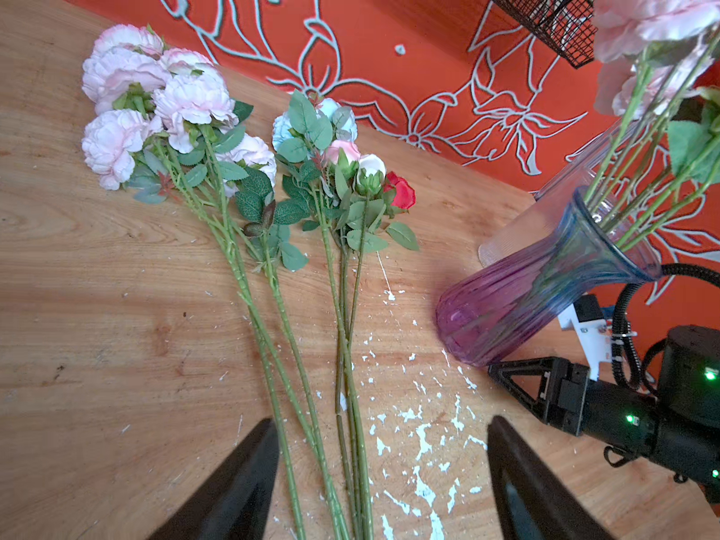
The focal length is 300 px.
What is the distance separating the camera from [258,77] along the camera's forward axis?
20.94 inches

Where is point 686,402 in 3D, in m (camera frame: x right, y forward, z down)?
(0.281, 0.244, 0.106)

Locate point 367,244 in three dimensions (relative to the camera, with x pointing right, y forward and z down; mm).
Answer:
(12, 399, -33)

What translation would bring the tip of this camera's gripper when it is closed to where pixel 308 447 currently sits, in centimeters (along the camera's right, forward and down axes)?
(-4.9, 17.5, 9.5)

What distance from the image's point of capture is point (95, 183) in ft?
1.01

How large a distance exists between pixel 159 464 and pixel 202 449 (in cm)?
2.6

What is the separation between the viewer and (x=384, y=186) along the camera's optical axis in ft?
1.49

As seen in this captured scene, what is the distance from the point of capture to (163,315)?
0.28m

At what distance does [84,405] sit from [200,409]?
72 mm

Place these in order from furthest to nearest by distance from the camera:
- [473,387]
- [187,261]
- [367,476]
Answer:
[473,387], [187,261], [367,476]

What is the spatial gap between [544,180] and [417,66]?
50.5 cm

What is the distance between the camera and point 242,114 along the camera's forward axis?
14.01 inches

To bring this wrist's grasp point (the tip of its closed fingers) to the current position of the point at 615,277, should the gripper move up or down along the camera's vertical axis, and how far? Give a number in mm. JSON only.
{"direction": "up", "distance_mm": 41}

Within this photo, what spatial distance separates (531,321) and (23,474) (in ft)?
1.34

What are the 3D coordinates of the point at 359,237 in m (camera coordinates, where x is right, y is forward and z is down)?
(0.001, 0.399, -0.041)

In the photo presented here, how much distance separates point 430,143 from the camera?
2.214ft

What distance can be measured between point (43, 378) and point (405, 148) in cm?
59.2

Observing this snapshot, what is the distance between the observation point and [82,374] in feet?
0.77

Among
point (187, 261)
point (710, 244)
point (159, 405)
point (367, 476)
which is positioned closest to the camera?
point (159, 405)

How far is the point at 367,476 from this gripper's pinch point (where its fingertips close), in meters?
0.22

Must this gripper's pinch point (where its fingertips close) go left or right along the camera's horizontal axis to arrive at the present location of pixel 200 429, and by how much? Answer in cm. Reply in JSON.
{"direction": "left", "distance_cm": 12.8}

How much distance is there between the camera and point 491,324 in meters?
0.34

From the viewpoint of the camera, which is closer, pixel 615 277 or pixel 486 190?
pixel 615 277

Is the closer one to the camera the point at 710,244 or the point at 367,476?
the point at 367,476

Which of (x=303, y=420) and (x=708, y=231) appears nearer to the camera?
(x=303, y=420)

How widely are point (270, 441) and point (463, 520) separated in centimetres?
29.7

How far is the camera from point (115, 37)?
33.7 centimetres
